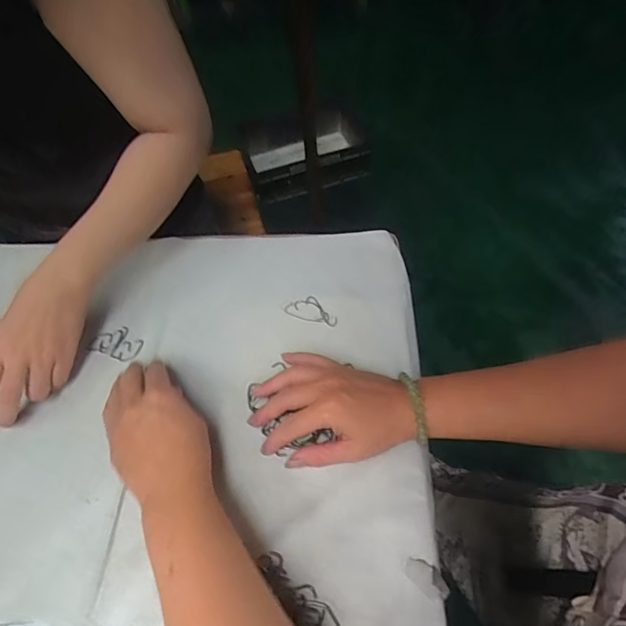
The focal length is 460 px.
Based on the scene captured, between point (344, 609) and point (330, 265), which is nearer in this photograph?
point (344, 609)

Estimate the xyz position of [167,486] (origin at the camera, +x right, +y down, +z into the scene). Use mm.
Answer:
(-103, 123, 326)

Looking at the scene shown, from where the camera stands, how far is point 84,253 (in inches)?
16.61

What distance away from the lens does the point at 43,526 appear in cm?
38.1

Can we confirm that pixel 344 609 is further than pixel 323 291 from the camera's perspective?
No

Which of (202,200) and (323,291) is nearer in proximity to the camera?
(323,291)

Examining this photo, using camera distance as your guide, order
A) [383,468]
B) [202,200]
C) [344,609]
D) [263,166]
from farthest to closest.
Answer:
1. [263,166]
2. [202,200]
3. [383,468]
4. [344,609]

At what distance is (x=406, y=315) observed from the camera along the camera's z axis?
1.615ft

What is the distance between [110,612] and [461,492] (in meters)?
0.444

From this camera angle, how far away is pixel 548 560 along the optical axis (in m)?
0.455

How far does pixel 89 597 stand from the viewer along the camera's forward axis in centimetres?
35.0

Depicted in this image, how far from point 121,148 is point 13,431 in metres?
0.294

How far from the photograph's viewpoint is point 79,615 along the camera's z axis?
34.4cm

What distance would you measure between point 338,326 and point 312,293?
1.93 inches

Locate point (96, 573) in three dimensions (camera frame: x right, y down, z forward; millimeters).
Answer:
(-169, 203, 360)

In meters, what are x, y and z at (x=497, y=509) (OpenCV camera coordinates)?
(0.216, 0.231, 0.540)

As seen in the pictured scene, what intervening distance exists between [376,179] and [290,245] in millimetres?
922

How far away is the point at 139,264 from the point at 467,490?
51.1cm

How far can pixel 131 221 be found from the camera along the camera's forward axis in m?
0.460

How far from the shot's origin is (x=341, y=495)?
0.386 meters

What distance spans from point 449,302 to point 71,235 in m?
1.432

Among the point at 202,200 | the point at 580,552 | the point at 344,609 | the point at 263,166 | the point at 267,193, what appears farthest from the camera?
the point at 263,166

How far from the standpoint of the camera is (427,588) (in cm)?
34.0
